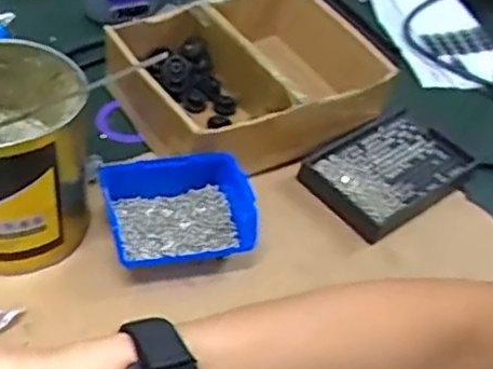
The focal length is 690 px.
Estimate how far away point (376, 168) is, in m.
0.600
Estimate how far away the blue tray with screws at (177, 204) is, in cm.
54.4
